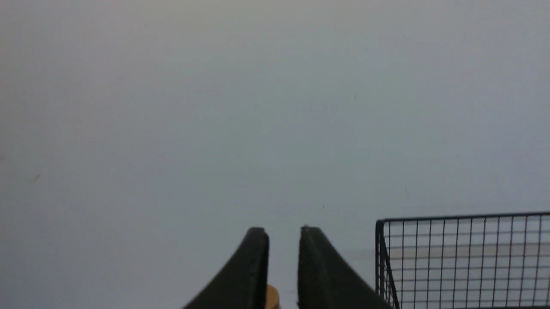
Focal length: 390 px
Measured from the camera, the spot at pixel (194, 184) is 51.8 cm away.
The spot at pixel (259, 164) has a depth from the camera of 50.7 cm.
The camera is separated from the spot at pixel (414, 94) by 46.0 cm.
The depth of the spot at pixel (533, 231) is 49.4 cm.
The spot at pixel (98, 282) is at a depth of 56.9 cm.
